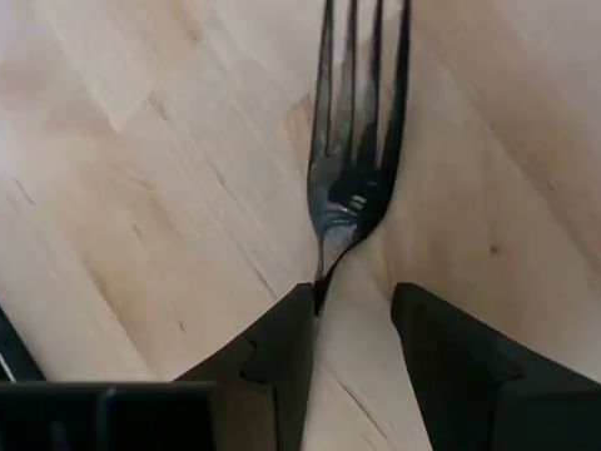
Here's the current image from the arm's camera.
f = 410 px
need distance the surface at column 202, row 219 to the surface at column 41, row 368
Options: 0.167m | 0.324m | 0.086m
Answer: 0.086m
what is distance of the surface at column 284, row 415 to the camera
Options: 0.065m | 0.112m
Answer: 0.065m
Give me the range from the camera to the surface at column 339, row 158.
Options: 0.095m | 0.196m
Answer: 0.095m
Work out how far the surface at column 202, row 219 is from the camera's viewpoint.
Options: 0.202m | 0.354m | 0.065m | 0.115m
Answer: 0.115m
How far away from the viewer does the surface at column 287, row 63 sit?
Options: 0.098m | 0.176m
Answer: 0.098m
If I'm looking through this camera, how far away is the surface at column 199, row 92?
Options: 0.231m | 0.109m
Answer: 0.109m
